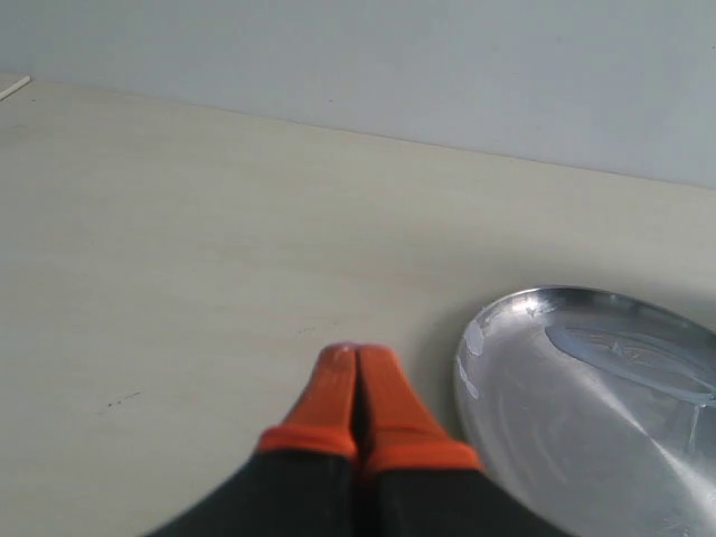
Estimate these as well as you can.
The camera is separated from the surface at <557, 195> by 61 cm.
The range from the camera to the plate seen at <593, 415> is 35 cm.
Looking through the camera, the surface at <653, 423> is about 35 cm away.
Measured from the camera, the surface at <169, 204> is 47 cm away.
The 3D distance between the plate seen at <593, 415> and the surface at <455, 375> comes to 9 cm.
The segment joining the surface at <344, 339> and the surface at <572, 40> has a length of 44 cm.
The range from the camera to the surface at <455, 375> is 34 cm.
